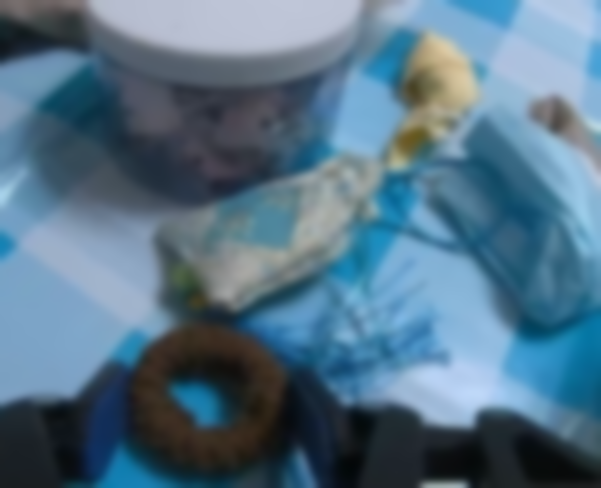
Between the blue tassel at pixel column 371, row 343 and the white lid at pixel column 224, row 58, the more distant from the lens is the blue tassel.
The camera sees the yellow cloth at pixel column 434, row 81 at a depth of 9.6 inches.
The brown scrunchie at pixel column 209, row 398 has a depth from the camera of 6.4 inches.
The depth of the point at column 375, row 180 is 7.6 inches.
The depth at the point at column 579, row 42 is 13.1 inches.
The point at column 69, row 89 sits 9.3 inches from the camera.
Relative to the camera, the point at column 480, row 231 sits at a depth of 8.2 inches.
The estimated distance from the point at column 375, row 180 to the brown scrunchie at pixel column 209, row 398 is 3.6 inches.
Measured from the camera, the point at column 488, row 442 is 3.6 inches away.
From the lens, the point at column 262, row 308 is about 7.2 inches away.
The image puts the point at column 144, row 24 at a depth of 6.2 inches.
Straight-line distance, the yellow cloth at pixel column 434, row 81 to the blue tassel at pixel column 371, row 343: 4.9 inches.
